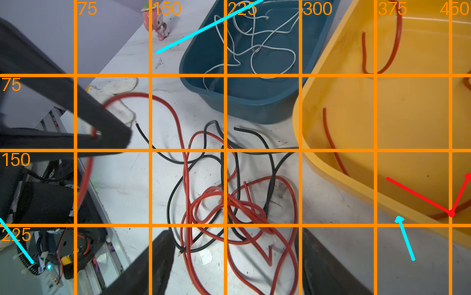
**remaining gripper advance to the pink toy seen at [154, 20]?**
~353 mm.

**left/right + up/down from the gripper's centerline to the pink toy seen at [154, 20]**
Left by 158 mm and up by 145 mm.

